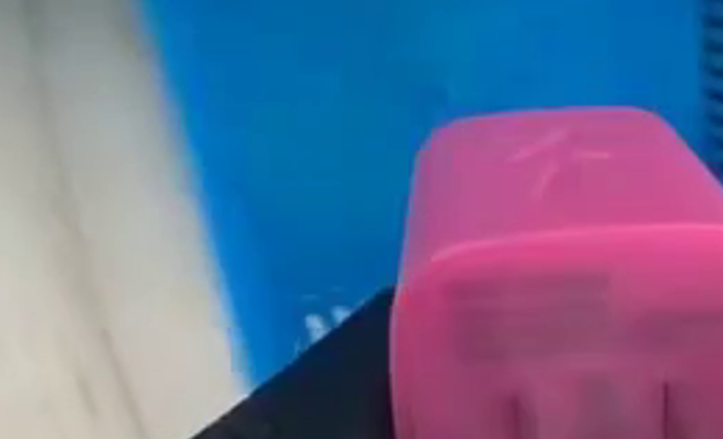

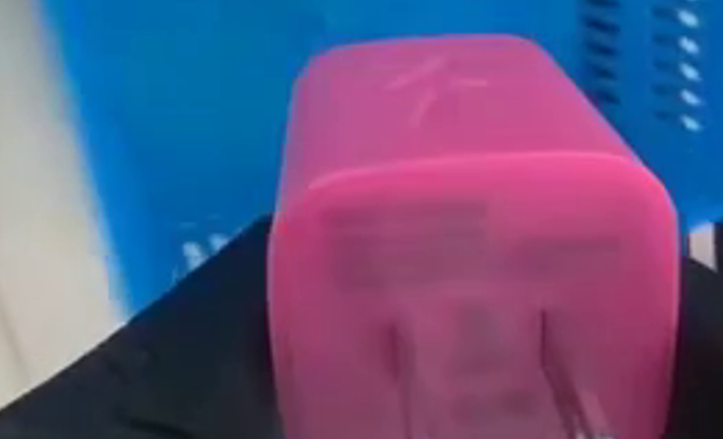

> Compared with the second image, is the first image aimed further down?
no
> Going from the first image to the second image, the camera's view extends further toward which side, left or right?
right
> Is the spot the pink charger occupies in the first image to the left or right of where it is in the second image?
right
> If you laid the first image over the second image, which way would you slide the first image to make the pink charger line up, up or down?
up
